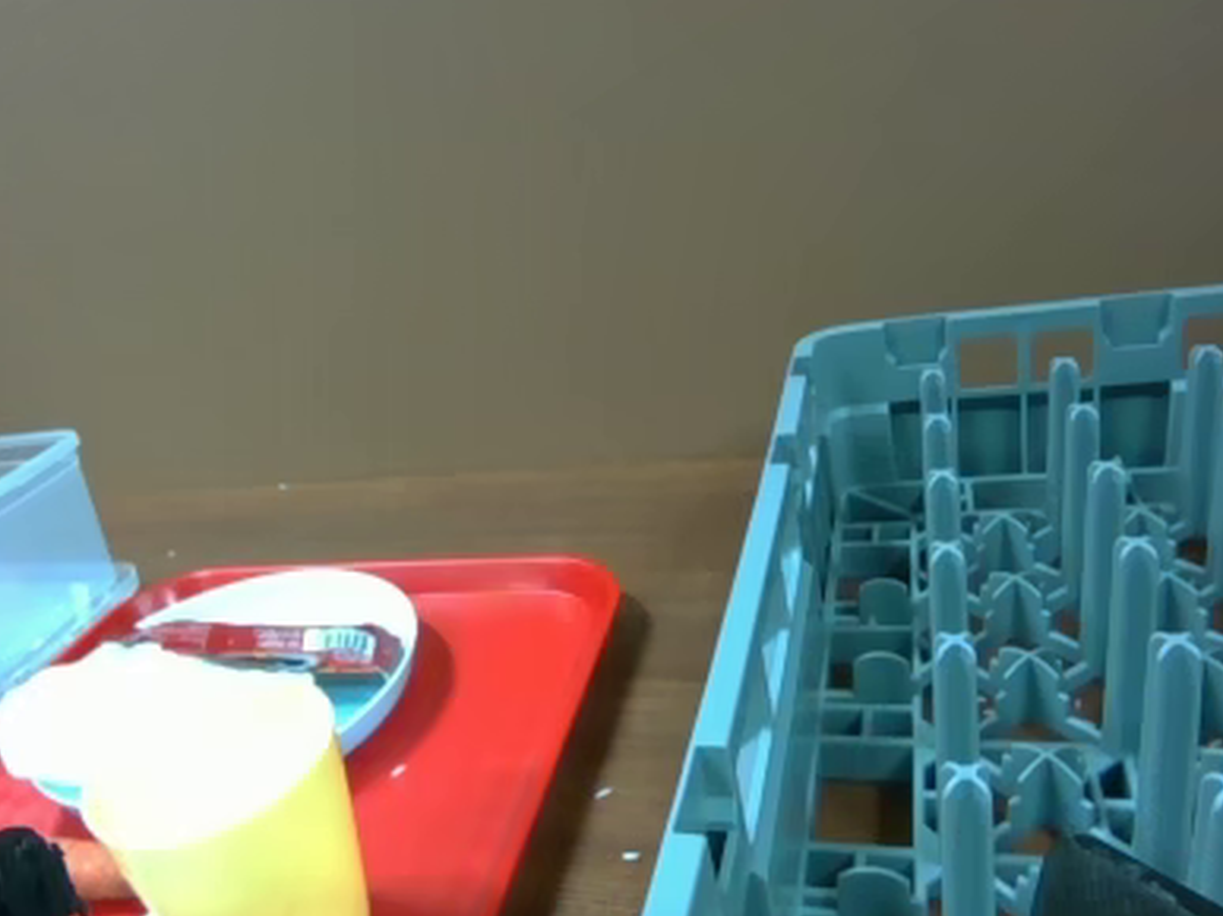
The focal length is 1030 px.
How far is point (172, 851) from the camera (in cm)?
27.9
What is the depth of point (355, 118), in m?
0.614
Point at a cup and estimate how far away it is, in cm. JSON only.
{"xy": [229, 835], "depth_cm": 28.0}
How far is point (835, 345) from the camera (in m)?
0.501
